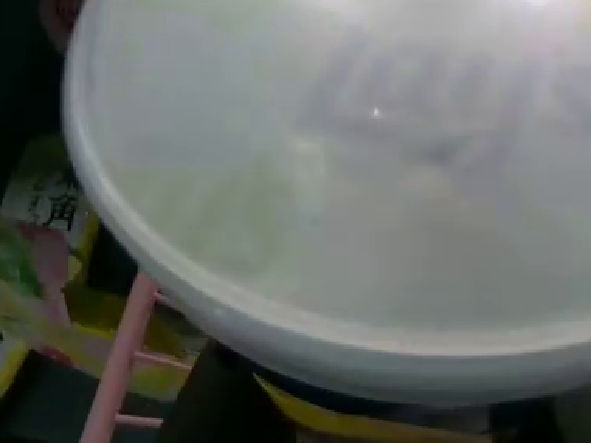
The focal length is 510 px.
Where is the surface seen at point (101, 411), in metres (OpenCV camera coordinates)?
(-0.057, 0.057, 0.157)

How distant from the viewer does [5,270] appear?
246 millimetres

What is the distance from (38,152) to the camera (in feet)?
1.734

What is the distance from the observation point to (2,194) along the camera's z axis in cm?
55.0

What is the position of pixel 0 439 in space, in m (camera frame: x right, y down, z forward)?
(-0.236, 0.177, 0.432)

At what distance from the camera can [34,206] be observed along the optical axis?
491 millimetres

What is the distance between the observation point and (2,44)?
0.436 metres

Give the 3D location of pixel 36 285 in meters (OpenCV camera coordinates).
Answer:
(-0.112, 0.028, 0.233)

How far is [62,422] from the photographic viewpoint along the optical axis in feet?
1.366

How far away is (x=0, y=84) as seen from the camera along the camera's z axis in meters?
0.493

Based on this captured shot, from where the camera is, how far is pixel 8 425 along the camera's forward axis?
0.434 m

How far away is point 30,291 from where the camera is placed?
239mm
